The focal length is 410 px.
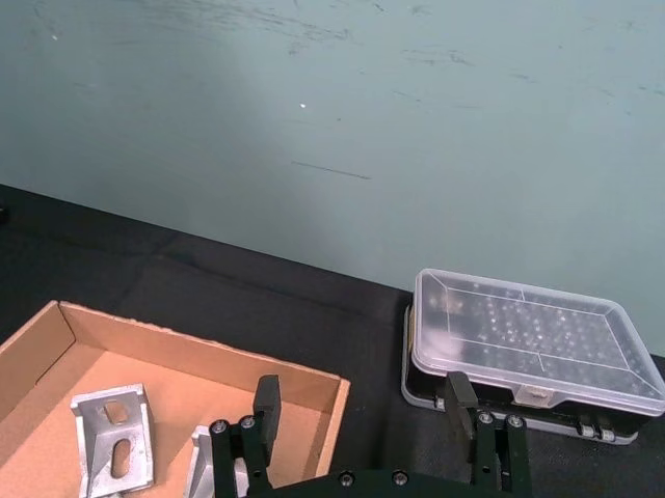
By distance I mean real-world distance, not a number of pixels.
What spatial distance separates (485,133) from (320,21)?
24.7 centimetres

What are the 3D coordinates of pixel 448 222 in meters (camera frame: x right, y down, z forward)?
(0.174, -0.041, 0.611)

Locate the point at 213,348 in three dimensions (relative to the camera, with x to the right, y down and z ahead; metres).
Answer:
(-0.074, 0.062, 0.256)

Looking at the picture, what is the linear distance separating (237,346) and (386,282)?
44.8 cm

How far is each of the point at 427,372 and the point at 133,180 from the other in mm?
670

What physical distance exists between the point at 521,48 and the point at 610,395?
378 mm

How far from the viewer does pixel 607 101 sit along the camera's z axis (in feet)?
1.501

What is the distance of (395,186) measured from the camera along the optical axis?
0.599 m

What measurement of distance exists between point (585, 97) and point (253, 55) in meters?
0.410

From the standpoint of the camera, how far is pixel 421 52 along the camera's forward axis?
19.00 inches

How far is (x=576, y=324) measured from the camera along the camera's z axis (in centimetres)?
28.4

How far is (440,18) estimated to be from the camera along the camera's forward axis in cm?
45.6

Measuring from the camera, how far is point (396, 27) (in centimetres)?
47.4

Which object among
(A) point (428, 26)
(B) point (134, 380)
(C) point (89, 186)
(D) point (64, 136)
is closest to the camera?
(B) point (134, 380)

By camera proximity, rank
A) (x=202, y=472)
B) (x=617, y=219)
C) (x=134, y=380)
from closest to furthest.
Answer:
1. (x=202, y=472)
2. (x=134, y=380)
3. (x=617, y=219)

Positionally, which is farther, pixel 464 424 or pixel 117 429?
pixel 117 429

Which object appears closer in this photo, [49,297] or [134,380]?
[134,380]

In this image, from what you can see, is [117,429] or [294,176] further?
[294,176]

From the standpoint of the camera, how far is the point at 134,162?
0.710 meters

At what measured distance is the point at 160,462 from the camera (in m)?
0.233

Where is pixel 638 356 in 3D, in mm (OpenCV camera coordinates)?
(202, 70, 266)

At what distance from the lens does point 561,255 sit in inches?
23.27

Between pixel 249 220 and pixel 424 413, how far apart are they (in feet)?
1.681
